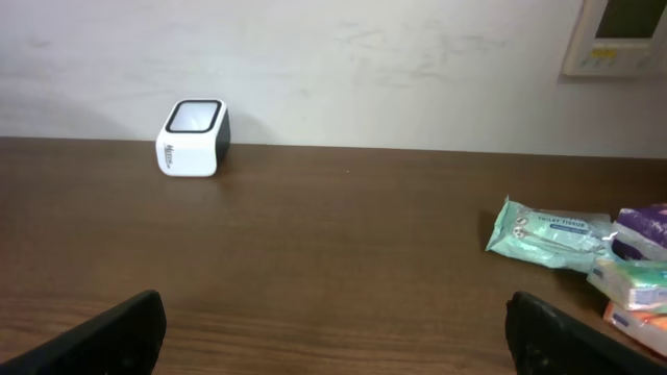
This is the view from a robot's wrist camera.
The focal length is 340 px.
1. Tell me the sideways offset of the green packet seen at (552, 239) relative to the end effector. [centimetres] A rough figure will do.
Right by 23 centimetres.
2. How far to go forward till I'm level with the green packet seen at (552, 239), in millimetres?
About 219 millimetres.
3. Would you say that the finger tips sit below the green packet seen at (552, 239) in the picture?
Yes.
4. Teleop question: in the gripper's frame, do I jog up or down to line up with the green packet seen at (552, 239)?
Down.
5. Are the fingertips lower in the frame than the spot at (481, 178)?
Yes.
